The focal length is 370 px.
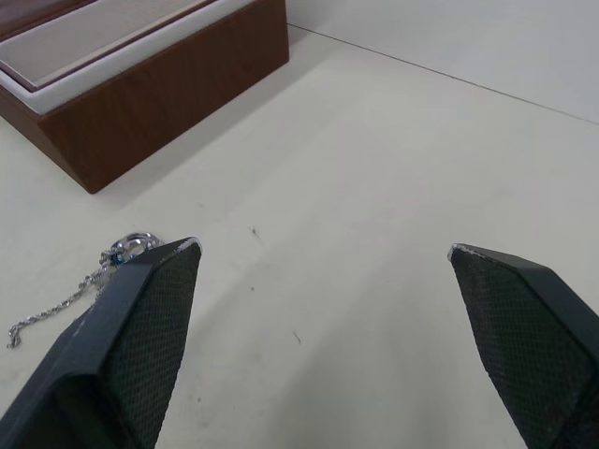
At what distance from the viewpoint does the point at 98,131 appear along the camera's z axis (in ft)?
0.61

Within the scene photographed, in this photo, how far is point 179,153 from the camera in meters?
0.22

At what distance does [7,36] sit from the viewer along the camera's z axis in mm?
199

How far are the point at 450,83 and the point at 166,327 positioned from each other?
24.8cm

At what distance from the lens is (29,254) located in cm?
17.9

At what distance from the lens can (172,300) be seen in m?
0.08

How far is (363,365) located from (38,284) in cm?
15.1

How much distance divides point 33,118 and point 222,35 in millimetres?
113

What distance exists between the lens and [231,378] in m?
0.14

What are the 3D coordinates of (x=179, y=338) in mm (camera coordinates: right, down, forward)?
(-28, 26, 84)

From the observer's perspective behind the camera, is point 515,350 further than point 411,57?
No

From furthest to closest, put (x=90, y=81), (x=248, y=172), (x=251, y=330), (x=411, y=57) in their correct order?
(x=411, y=57) → (x=248, y=172) → (x=90, y=81) → (x=251, y=330)

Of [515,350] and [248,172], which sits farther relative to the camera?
[248,172]

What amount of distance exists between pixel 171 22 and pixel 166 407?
0.19 m

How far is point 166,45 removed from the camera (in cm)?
19.6

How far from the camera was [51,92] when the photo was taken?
0.540 feet

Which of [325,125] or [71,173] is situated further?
[325,125]

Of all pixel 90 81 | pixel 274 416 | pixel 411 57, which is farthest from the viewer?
pixel 411 57

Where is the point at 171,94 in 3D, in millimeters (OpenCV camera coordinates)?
(-75, -75, 211)

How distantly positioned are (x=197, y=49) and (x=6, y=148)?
5.58 inches

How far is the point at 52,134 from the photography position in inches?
6.72

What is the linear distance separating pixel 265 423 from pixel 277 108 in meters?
0.19

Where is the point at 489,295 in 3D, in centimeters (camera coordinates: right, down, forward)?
(4.4, 1.7, 8.4)
